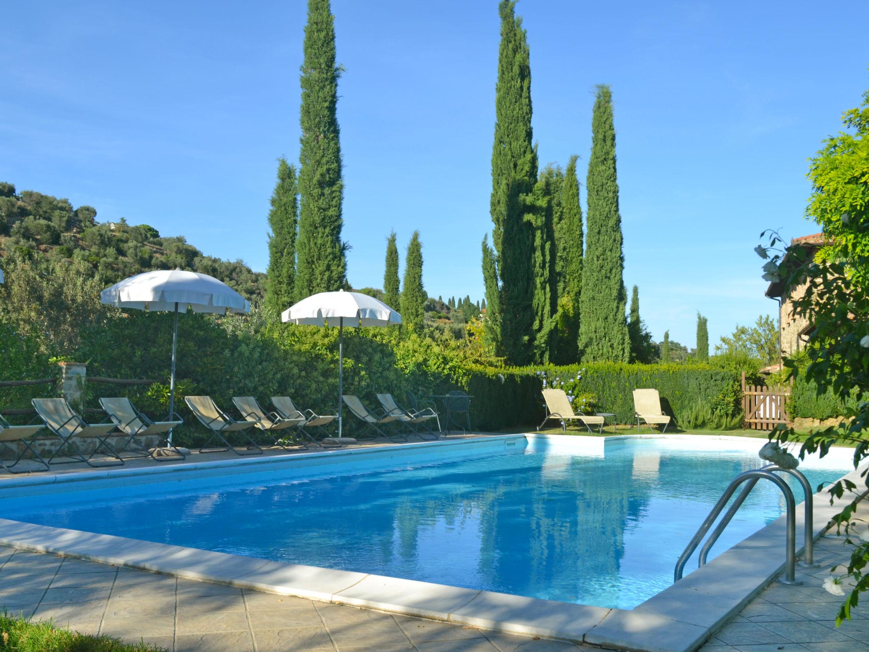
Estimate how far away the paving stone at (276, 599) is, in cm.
325.2
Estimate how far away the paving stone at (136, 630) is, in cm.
283.8
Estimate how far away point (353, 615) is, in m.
3.070
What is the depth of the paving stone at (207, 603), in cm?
318.4
